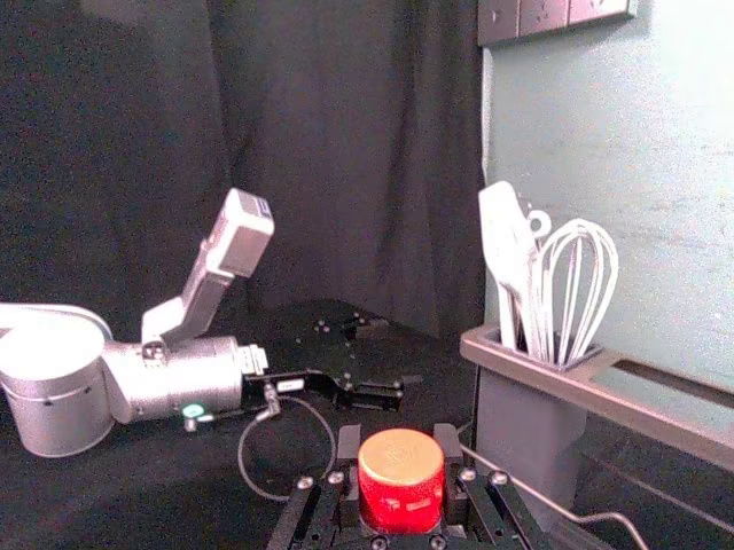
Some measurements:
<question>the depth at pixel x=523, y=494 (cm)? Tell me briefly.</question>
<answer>Looking through the camera, pixel x=523, y=494 is about 29.2 centimeters away.</answer>
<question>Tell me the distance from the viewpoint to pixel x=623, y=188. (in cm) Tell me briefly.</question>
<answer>The distance from the camera to pixel x=623, y=188 is 72.8 centimeters.</answer>
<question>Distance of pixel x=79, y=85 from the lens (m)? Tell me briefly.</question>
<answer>The camera sees pixel x=79, y=85 at a depth of 0.613 meters.</answer>
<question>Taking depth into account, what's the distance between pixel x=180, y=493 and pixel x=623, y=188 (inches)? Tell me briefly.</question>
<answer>The distance of pixel x=180, y=493 from pixel x=623, y=188 is about 29.5 inches.</answer>
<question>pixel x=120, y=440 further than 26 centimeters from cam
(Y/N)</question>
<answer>Y</answer>
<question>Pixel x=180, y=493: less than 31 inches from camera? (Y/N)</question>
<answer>Y</answer>
